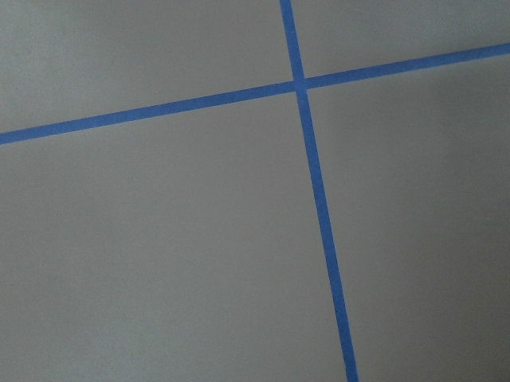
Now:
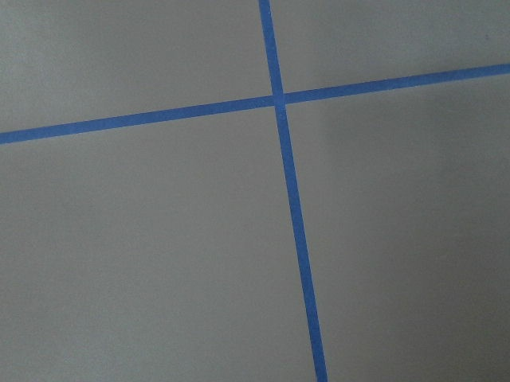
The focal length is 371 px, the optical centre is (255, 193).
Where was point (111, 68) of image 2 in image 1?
[131, 60]
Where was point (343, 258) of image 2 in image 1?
[370, 245]
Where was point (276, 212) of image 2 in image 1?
[300, 200]
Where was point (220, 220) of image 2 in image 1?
[243, 209]
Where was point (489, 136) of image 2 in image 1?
out of view
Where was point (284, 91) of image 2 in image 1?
[305, 76]
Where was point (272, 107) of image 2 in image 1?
[294, 93]
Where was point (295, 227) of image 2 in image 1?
[319, 214]
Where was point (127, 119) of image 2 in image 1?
[148, 111]
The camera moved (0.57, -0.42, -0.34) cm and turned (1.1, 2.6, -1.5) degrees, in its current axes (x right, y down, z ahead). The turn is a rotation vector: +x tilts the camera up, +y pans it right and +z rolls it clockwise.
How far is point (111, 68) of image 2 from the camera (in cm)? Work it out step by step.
In image 1: (131, 60)
Lens distortion: small
Without the rotation = (131, 60) rotated by (-1.1, -2.6, 1.5) degrees = (116, 62)
Parallax in y = 62 - 68 = -6 px, too small to triangulate
Depth by eye ~ 33.7 cm
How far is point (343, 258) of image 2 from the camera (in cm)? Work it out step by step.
In image 1: (370, 245)
Lens distortion: small
Without the rotation = (370, 245) rotated by (-1.1, -2.6, 1.5) degrees = (351, 254)
Parallax in x = 351 - 343 = 8 px, too small to triangulate
Depth by eye ~ 34.1 cm
